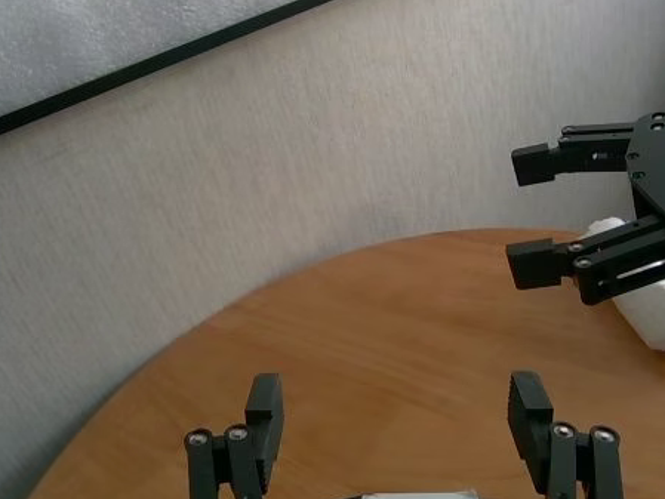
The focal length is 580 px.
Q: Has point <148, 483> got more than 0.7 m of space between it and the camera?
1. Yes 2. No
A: 2
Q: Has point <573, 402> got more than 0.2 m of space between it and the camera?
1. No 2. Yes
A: 2
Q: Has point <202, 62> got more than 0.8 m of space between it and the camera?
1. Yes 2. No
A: 2
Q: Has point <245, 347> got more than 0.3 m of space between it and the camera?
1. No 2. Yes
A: 2
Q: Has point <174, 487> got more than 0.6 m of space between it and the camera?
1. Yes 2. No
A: 2
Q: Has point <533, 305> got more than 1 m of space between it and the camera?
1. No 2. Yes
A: 1
